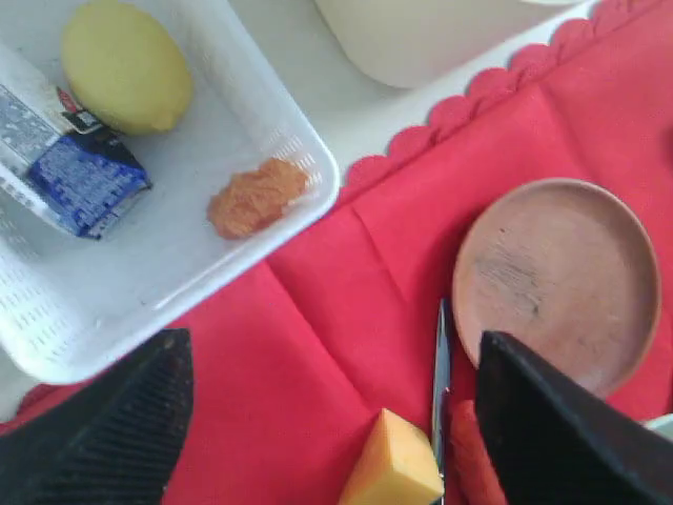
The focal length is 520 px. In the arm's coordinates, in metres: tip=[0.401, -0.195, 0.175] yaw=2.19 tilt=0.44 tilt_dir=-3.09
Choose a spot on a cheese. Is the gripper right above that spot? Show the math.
Cheese: pixel (395, 470)
Going straight down, the gripper lands at: (259, 289)
Offset right in the picture ≈ 0.067 m
Offset up in the picture ≈ -0.092 m
Picture right, in the arm's axes = (cos(yaw), sin(yaw)) = (cos(2.19), sin(2.19)) = (-0.580, 0.814)
Picture up, in the arm's axes = (-sin(yaw), cos(yaw)) = (-0.814, -0.580)
Move = offset right × picture right + offset up × picture up = 0.067 × (-0.580, 0.814) + (-0.092) × (-0.814, -0.580) = (0.036, 0.108) m
Target = tip + move = (0.401, -0.195) + (0.036, 0.108) = (0.437, -0.087) m
Length of the move = √(0.036² + 0.108²) = 0.114 m
Lined up (within 0.02 m)? 0.114 ≥ 0.02, so no
